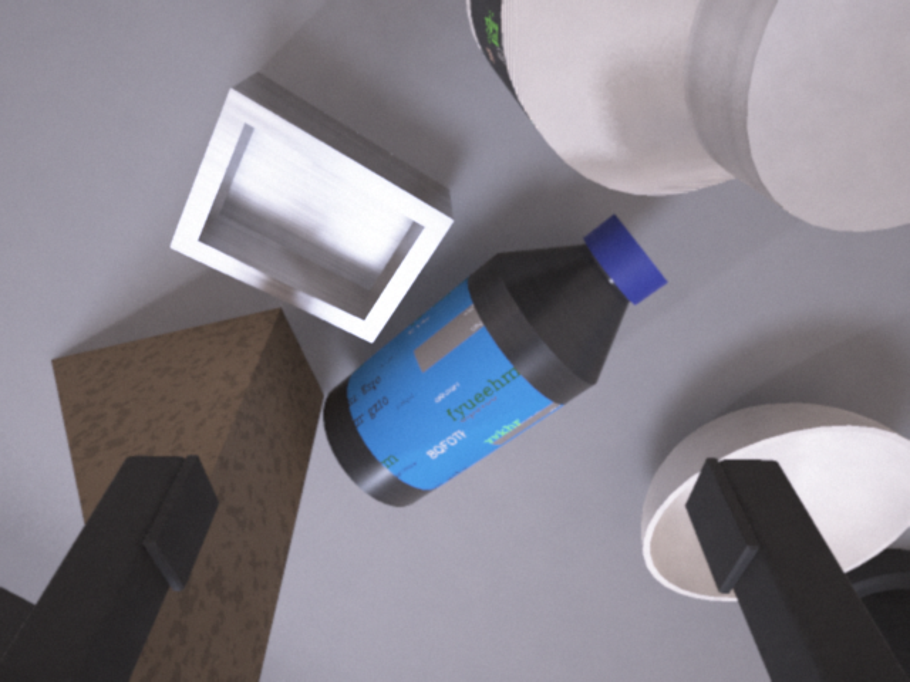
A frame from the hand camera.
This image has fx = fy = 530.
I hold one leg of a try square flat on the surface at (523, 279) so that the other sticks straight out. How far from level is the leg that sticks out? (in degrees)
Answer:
19°.
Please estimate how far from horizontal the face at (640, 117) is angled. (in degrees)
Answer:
64°.
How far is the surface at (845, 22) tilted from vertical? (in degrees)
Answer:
90°.
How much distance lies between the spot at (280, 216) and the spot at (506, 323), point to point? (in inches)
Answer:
4 inches.
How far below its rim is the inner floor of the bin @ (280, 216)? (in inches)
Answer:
1 inch.
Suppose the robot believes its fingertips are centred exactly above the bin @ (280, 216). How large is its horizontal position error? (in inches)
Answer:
2 inches.
